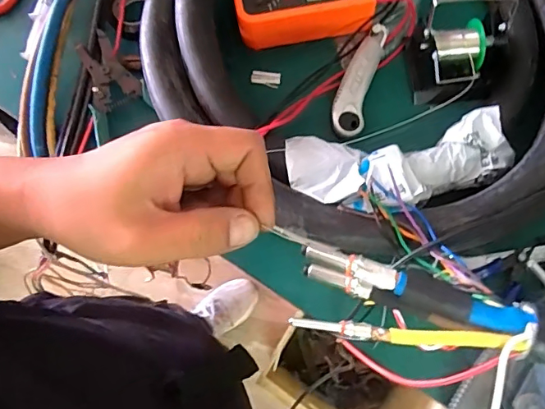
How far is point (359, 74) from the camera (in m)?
0.55
